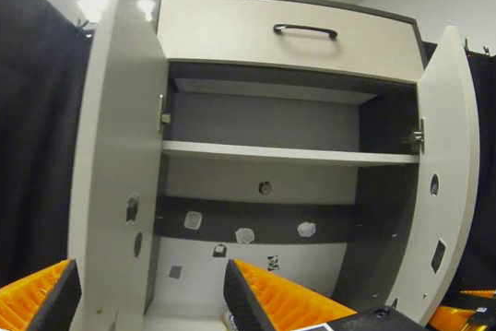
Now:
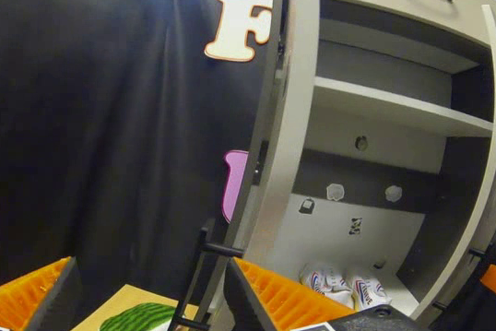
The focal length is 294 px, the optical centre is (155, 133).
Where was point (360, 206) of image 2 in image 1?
[274, 244]
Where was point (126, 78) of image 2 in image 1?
[39, 143]
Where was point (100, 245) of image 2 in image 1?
hidden
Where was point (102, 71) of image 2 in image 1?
[14, 139]
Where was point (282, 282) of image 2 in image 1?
on the gripper
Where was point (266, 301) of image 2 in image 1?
on the gripper
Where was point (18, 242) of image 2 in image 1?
out of view
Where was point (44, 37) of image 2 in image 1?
out of view
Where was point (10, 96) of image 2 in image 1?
out of view
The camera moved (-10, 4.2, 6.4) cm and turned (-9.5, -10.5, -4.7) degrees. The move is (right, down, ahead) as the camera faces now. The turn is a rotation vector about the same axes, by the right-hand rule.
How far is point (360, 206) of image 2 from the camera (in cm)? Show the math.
In image 1: (274, 244)
Lens distortion: too large to triangulate
Depth by eye ≈ 56.4 cm
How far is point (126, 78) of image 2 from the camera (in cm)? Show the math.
In image 1: (39, 143)
Lens distortion: too large to triangulate
Depth by eye ≈ 78.5 cm
